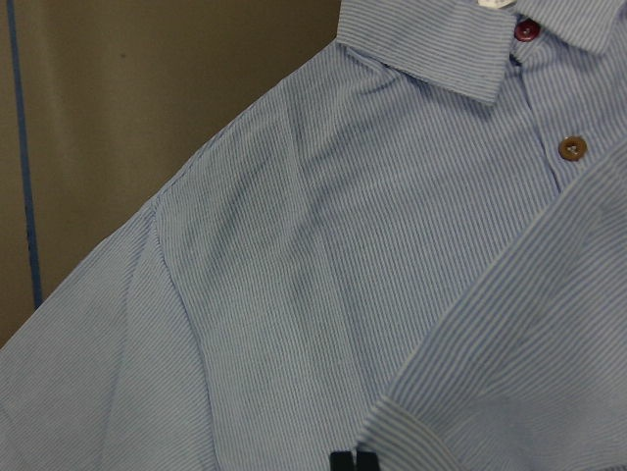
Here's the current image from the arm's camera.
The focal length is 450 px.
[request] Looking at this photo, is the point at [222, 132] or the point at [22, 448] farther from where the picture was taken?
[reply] The point at [22, 448].
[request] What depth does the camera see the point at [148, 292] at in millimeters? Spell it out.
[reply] Three hundred thirty-four millimetres.
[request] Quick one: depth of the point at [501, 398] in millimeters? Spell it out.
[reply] Two hundred twenty-two millimetres.
